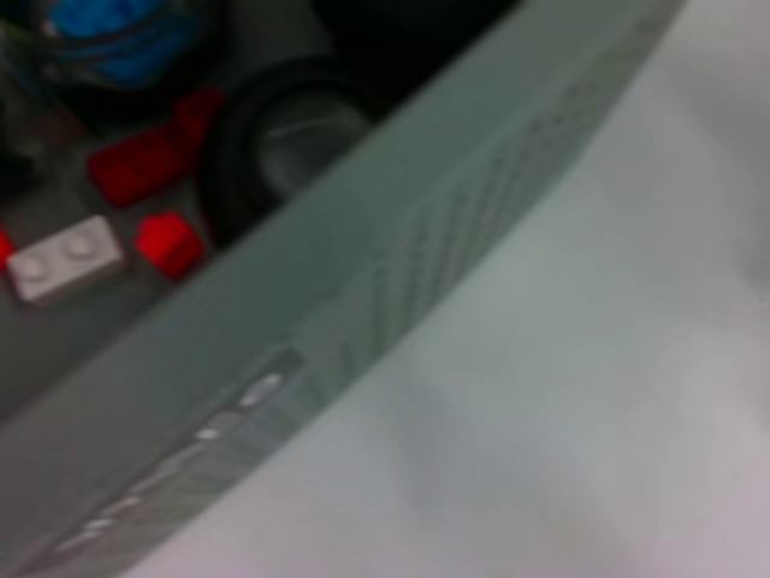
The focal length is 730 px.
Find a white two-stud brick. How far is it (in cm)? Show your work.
Pixel: (66, 255)
Opposite edges: (52, 234), (78, 290)
Span in pixels = √((78 − 52)² + (290 − 234)²) = 62 px
Physical span ≈ 1.9 cm
Distance from the camera = focal length × physical span / span in pixels = 730 × 1.9 / 62 = 22.4 cm
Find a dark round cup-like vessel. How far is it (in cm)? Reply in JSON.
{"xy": [290, 134], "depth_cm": 20.8}
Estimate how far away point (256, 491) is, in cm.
22.3
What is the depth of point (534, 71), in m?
0.088
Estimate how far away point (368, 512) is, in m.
0.222
